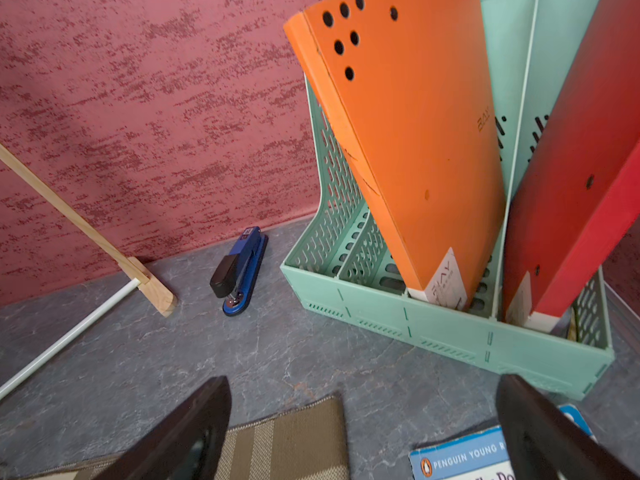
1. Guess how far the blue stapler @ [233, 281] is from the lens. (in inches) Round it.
Looks like 17 inches.
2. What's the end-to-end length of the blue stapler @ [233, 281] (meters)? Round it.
Approximately 0.14 meters.
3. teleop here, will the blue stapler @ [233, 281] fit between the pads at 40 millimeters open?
Nope
